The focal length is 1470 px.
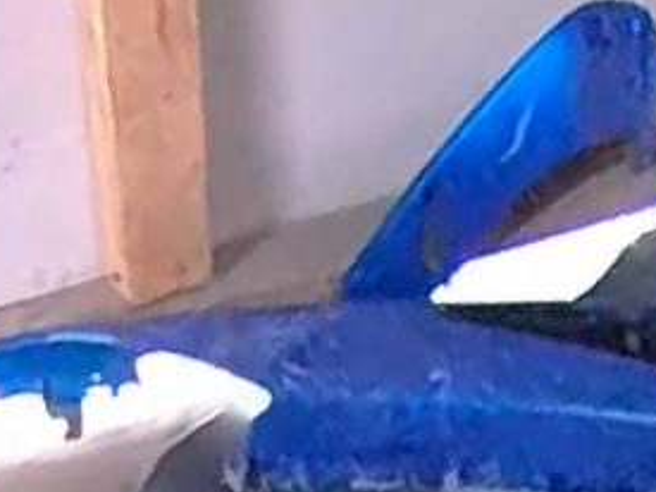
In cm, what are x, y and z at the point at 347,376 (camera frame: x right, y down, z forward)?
(1.0, 6.7, 76.7)

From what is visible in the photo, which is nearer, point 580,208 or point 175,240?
point 175,240

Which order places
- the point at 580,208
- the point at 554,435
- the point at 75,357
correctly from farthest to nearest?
1. the point at 580,208
2. the point at 75,357
3. the point at 554,435

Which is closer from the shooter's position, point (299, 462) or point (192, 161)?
point (299, 462)

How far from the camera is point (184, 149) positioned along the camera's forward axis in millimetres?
850

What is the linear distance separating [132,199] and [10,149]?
0.126 metres

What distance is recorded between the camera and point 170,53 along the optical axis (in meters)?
0.819

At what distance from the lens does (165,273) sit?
90.1cm

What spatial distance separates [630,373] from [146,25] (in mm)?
313

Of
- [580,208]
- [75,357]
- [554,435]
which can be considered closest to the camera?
[554,435]

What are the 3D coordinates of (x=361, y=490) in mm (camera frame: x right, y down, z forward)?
(17, 125, 752)

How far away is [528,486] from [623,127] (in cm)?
26.4

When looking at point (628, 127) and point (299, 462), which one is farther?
point (628, 127)

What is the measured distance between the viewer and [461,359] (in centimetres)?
76.9

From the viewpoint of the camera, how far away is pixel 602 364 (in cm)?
76.2

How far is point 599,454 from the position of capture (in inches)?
29.00

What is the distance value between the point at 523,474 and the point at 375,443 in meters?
0.075

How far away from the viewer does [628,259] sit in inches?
42.51

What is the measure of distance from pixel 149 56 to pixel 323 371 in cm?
19.9

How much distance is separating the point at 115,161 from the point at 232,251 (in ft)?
0.380

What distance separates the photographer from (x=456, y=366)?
76.5 cm

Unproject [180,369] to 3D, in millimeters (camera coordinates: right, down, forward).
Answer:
(-98, 81, 968)

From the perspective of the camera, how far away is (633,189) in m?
1.000
